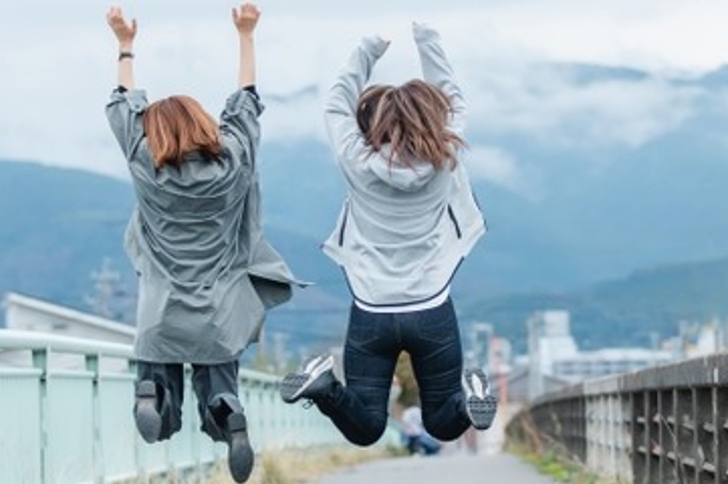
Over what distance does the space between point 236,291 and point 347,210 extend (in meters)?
0.64

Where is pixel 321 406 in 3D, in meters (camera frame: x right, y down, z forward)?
(-0.18, 0.72, 11.59)

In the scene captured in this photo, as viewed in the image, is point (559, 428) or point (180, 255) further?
point (559, 428)

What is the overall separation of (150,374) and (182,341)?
386 mm

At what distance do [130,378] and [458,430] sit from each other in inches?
295

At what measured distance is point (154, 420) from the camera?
1183 centimetres

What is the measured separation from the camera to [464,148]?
439 inches

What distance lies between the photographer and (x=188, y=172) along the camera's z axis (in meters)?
11.4

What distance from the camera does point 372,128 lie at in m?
11.2

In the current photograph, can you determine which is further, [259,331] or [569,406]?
[569,406]

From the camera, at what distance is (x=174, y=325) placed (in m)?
11.7

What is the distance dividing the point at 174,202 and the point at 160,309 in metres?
0.52

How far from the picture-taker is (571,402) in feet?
99.3

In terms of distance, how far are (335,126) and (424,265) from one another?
0.72m

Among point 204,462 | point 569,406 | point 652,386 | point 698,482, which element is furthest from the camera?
point 569,406

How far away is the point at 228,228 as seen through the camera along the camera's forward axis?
11.6 m

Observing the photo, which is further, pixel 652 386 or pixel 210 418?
pixel 652 386

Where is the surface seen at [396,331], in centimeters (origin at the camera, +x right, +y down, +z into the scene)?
(14, 38, 1127)

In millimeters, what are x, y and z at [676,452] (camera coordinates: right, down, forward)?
(1796, 1211, 15394)

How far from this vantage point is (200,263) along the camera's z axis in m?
11.6

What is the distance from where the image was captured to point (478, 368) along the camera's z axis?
11.7m

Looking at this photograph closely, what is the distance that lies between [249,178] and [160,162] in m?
0.42

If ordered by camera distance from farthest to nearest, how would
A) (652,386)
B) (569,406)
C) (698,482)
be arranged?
(569,406), (652,386), (698,482)
